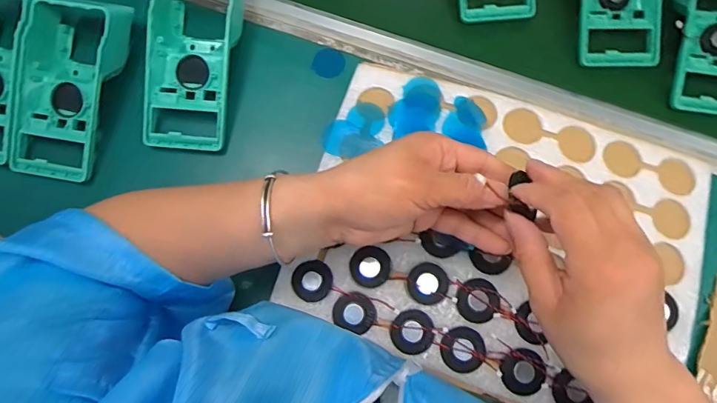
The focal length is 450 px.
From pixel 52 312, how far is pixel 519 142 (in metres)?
0.364

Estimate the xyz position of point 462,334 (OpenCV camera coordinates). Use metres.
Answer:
(0.081, 0.104, 0.349)

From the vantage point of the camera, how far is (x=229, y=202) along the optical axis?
0.991 feet

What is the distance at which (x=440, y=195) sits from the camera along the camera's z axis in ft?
0.872

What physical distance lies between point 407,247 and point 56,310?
0.804 feet

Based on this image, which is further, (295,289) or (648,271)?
(295,289)

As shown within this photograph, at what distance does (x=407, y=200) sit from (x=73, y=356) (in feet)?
0.682

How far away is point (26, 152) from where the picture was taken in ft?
1.501

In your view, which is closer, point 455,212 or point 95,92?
point 455,212

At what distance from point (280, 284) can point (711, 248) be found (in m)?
0.415

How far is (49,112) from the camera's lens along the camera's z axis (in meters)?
0.468

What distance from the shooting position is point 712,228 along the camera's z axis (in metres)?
0.444

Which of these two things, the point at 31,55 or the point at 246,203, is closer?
the point at 246,203

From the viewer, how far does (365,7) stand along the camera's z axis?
0.604 metres

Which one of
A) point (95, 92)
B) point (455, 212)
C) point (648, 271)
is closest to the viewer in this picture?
point (648, 271)

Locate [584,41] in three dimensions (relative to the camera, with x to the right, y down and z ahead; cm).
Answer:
(23.8, -16.8, 47.2)

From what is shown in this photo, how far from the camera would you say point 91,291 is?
0.950 feet

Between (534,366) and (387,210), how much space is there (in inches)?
7.40

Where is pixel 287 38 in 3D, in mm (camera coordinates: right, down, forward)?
(-76, -175, 479)

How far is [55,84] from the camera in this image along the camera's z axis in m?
0.473

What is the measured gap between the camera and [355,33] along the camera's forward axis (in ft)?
1.618

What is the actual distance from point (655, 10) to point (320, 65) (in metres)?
0.358

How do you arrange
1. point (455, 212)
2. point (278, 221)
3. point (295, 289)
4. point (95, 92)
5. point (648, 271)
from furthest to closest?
point (95, 92), point (295, 289), point (455, 212), point (278, 221), point (648, 271)
